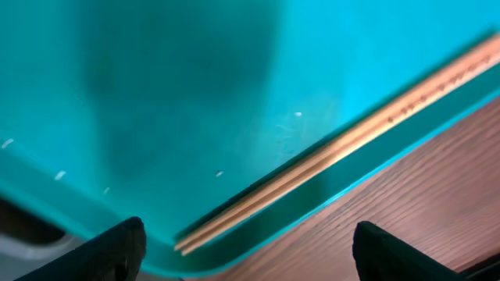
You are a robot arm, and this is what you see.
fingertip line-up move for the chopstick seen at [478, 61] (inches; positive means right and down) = 5, -2
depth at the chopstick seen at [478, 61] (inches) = 6
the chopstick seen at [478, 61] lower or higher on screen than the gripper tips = higher
